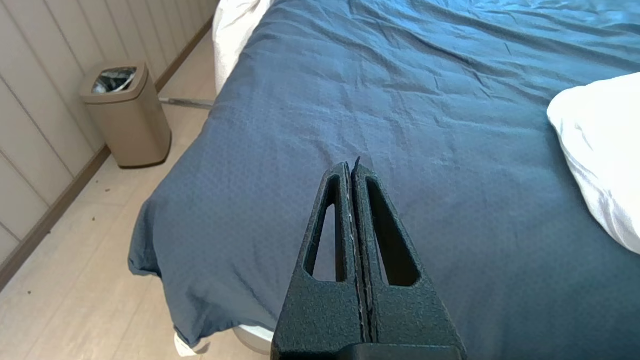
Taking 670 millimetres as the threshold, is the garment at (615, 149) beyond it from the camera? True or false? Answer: false
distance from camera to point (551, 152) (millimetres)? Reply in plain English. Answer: Along the camera's viewing axis, point (551, 152) is 394 millimetres out.
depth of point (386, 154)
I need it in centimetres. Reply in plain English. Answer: Relative to the camera, point (386, 154) sits at a depth of 39.8 centimetres.
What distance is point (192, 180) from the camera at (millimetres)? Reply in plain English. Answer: Along the camera's viewing axis, point (192, 180) is 358 millimetres out.
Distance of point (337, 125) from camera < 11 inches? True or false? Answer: false
